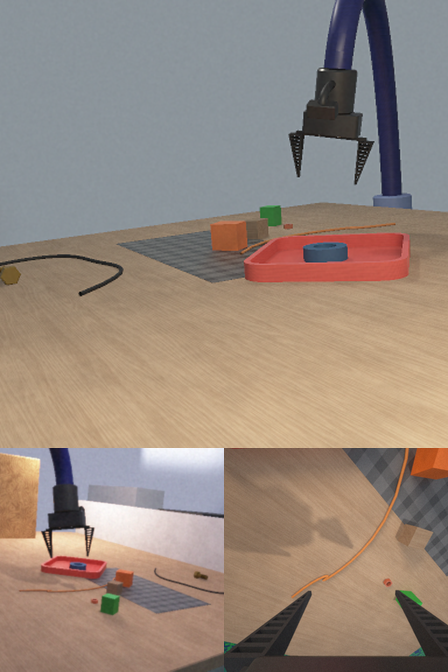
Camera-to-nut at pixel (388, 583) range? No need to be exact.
Somewhere near 254 mm.
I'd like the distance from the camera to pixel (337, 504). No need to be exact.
That's 185 mm.
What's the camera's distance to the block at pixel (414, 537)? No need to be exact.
It's 178 mm away.
